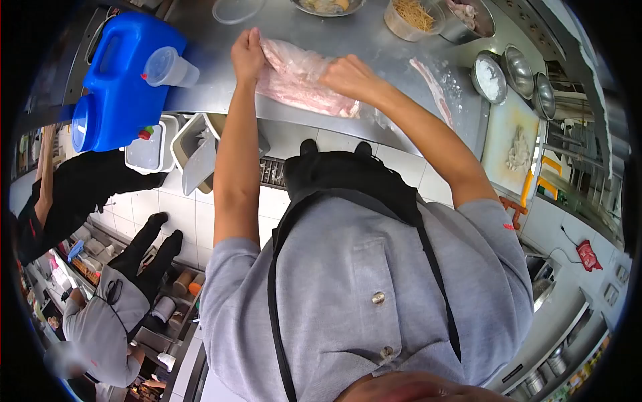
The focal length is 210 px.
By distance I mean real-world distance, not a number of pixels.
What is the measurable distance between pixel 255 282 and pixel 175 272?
163.0 centimetres

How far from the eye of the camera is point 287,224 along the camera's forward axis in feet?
0.873

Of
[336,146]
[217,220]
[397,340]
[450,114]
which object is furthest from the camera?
[336,146]

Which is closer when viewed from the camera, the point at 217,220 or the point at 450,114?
the point at 217,220

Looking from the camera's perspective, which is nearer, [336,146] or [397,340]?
[397,340]

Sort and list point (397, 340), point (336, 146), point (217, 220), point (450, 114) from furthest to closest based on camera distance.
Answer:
point (336, 146)
point (450, 114)
point (217, 220)
point (397, 340)

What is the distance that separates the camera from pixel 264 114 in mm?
445

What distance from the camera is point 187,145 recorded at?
2.412 ft

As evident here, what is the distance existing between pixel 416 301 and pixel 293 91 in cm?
42.1

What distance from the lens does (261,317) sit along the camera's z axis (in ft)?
0.585

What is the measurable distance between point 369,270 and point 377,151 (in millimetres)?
1232

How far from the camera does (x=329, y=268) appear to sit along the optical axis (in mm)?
203

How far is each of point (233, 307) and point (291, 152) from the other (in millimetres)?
1193

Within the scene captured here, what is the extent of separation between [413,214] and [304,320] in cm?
17.8

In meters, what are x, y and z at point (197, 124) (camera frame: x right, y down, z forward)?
(-0.578, -0.369, 0.742)

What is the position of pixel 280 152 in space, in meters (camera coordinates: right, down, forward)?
(-0.289, -0.345, 1.272)

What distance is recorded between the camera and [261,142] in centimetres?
125.6

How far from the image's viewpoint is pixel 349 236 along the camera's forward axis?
0.236 metres

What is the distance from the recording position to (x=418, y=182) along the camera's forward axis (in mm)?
1387

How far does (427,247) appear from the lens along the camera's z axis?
19.2cm

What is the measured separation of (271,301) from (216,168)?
0.234 metres

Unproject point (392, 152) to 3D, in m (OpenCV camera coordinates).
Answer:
(0.457, -0.360, 1.304)
